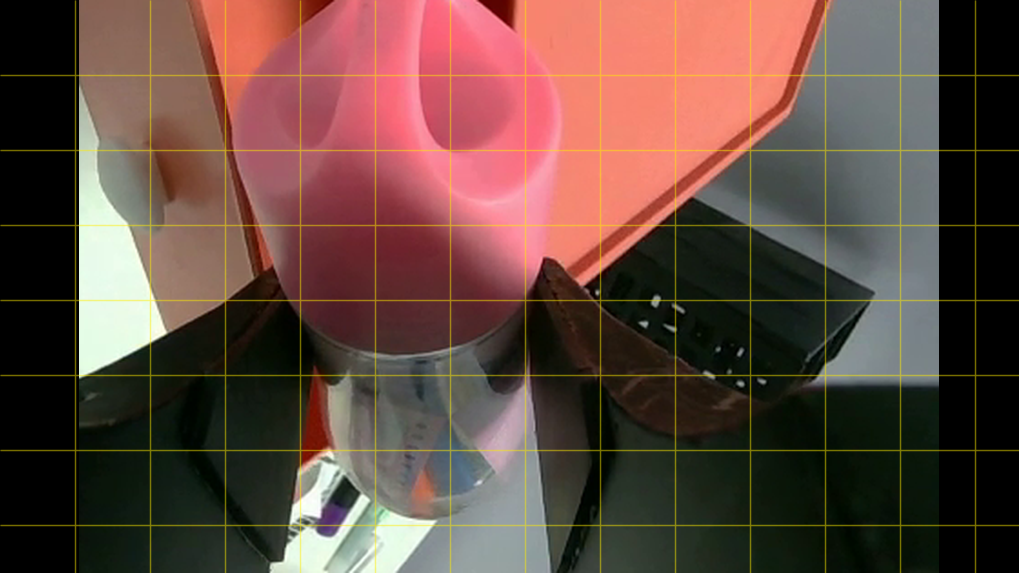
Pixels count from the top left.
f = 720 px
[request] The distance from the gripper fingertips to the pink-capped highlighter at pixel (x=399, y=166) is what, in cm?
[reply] 6.2 centimeters.
